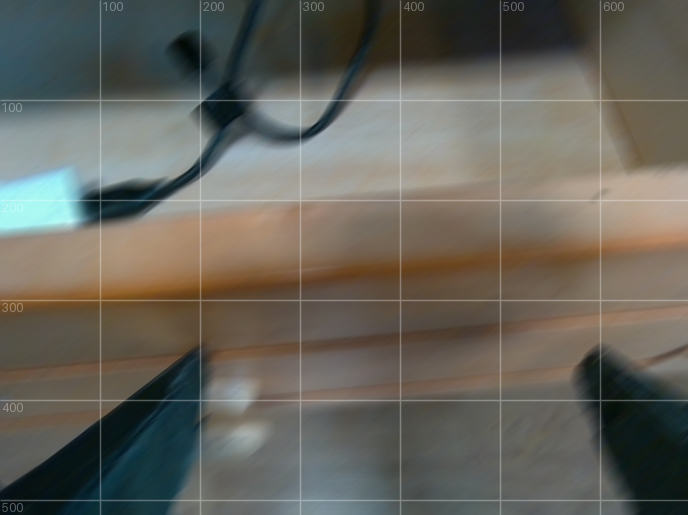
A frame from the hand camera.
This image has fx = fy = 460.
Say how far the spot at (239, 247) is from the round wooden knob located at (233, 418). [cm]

About 6.6 centimeters.

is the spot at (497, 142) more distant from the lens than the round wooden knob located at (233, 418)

Yes

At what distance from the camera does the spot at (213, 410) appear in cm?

Looks like 11.6 centimeters.

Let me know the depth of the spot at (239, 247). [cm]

Around 7.5 centimeters.

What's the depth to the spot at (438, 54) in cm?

Close to 24.2 centimeters.

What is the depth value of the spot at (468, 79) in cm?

The camera is 23.6 centimeters from the spot at (468, 79).

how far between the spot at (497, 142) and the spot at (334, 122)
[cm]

Close to 8.0 centimeters.

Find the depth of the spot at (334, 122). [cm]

Depth: 22.6 centimeters.

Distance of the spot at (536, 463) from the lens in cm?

Around 41.0 centimeters.

